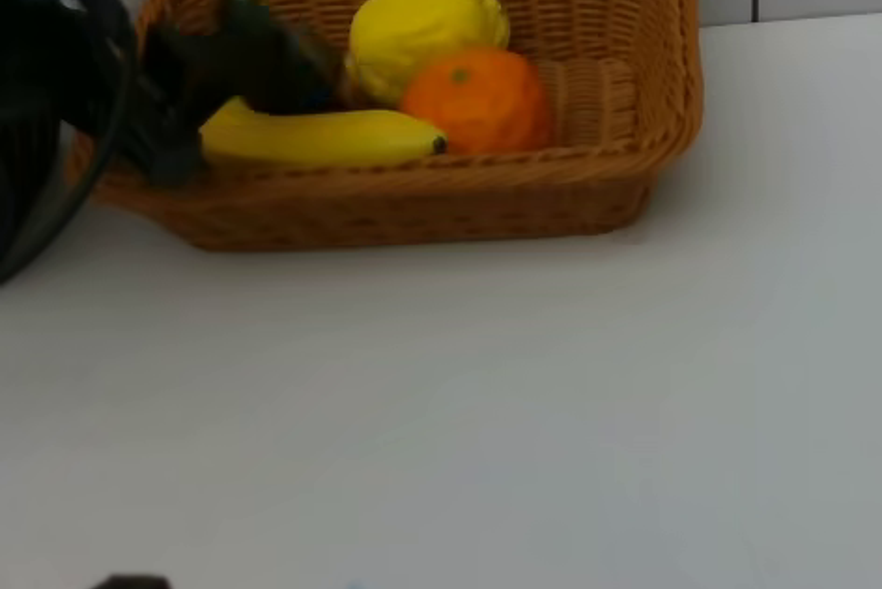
Q1. Can you measure the orange at (481, 96) to the banana at (320, 135)?
A: 5 cm
B: 4 cm
C: 8 cm
A1. C

Q2. How wide do my fingers need to spread to hold the orange?
A: 3 cm
B: 7 cm
A2. B

Q3. Looking at this photo, what's the depth of the banana?
A: 25 cm
B: 53 cm
C: 112 cm
D: 12 cm
A3. B

